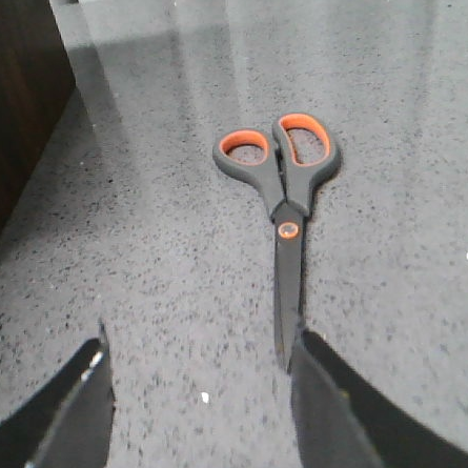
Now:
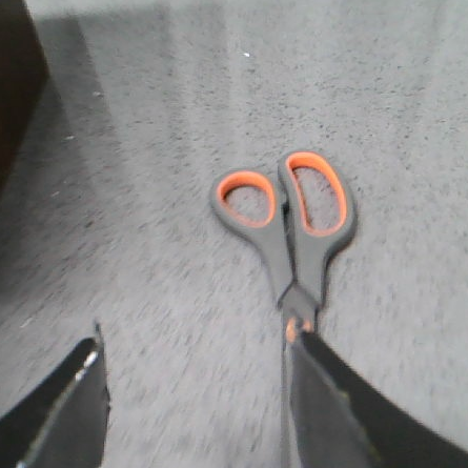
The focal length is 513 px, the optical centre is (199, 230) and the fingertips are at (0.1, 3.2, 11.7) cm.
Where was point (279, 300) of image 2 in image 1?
[272, 214]
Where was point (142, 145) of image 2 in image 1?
[155, 125]
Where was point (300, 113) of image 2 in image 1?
[292, 92]
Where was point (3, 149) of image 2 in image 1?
[38, 131]
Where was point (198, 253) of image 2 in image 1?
[204, 193]
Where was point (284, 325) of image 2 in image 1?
[276, 229]
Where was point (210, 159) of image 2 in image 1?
[214, 130]
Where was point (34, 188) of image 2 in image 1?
[63, 161]
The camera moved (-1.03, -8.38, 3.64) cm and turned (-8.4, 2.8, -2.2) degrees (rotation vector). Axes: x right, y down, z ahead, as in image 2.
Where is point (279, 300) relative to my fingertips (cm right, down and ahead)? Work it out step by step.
Match in image 1: (272, 214)
Lens distortion: small
Corrected for the turn = (272, 214) rotated by (8.4, -2.8, 2.2) degrees = (249, 141)
Shift in y = 141 - 300 = -159 px
Pixels from centre = 141 - 230 = -89 px
Depth = (focal length * move down - pixels from centre * move ahead) / shift = (513 * (-8.38) - (-89) * 3.64) / (-159) = (-4298.94 - (-323.96)) / (-159) = -3974.98 / (-159) = 25.0 cm
Right of the camera = (x - centre x) * depth / focal length = (279 - 199) * 25.0 / 513 = 3.9 cm
Down from the camera = (y - centre y) * depth / focal length = (300 - 230) * 25.0 / 513 = 3.4 cm
From the fingertips = (right, down, depth) - fingertips = (3.9, 3.4, 25.0) - (0.1, 3.2, 11.7) = (3.8, 0.2, 13.3) cm
Between the fingers? no
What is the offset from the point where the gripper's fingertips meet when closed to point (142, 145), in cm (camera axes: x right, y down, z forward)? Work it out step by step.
Match in image 1: (155, 125)
Lens distortion: small
Corrected for the turn = (155, 125) rotated by (8.4, -2.8, 2.2) degrees = (133, 41)
Shift in y = 41 - 145 = -104 px
Pixels from centre = 41 - 230 = -189 px
Depth = (focal length * move down - pixels from centre * move ahead) / shift = (513 * (-8.38) - (-189) * 3.64) / (-104) = (-4298.94 - (-687.96)) / (-104) = -3610.98 / (-104) = 34.7 cm
Right of the camera = (x - centre x) * depth / focal length = (142 - 199) * 34.7 / 513 = -3.9 cm
Down from the camera = (y - centre y) * depth / focal length = (145 - 230) * 34.7 / 513 = -5.7 cm
From the fingertips = (right, down, depth) - fingertips = (-3.9, -5.7, 34.7) - (0.1, 3.2, 11.7) = (-4.0, -8.9, 23.0) cm
Between the fingers? no
